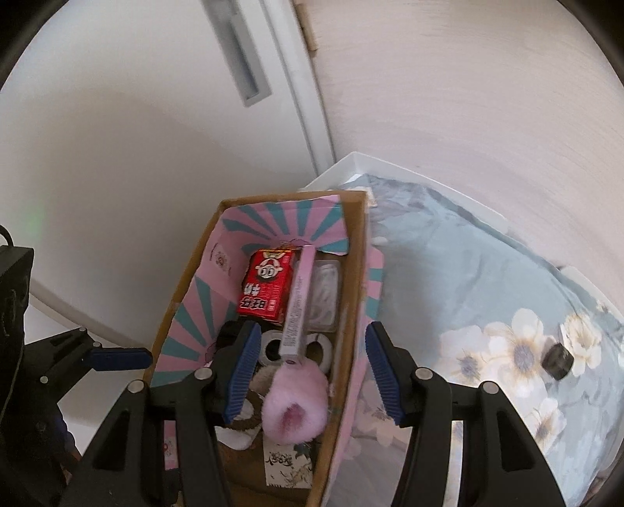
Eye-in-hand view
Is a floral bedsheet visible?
Yep
